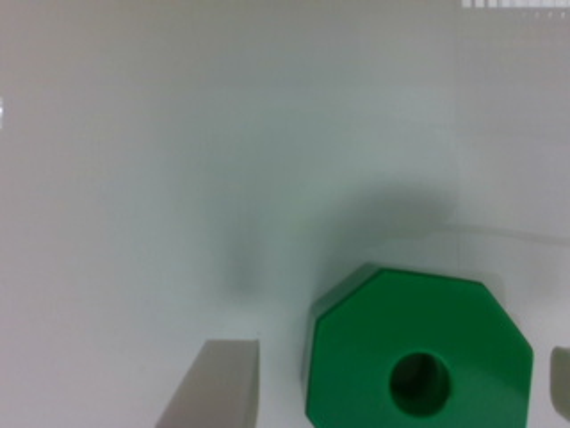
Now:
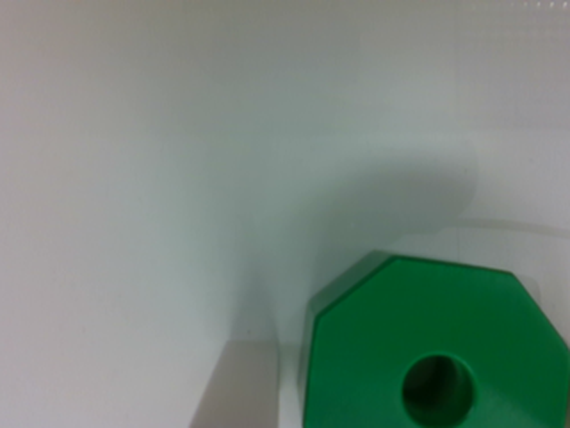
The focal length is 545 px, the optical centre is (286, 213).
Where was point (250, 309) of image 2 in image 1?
[258, 313]
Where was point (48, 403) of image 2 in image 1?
[82, 396]
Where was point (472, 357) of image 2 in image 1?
[449, 354]
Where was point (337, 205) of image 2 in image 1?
[334, 223]
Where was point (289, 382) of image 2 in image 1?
[292, 379]
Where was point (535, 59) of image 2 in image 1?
[507, 95]
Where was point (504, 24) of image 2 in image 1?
[480, 64]
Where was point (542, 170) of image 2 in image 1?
[513, 192]
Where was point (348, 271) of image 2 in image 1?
[344, 280]
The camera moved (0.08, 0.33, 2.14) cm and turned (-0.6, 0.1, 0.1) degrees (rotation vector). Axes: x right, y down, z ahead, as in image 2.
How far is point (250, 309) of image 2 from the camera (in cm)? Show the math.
Same point in image 1: (258, 313)
Lens distortion: small
With the camera's turn undone = (258, 313) rotated by (0.6, -0.1, -0.1) degrees = (257, 307)
Disparity in x = 257 - 250 = 7 px, too small to triangulate
Depth by eye ~ 14.9 cm
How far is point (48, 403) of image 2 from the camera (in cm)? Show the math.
Same point in image 1: (82, 396)
Lens distortion: small
With the camera's turn undone = (82, 396) rotated by (0.6, -0.1, -0.1) degrees = (82, 390)
Disparity in x = 82 - 48 = 34 px
Pixels from centre = 82 - 286 = -204 px
Depth = (focal length * move right - pixels from centre * move ahead) / disparity = (545 * 0.08 - (-204) * 2.14) / 34 = (43.6 - (-436.56)) / 34 = 480.16 / 34 = 14.1 cm
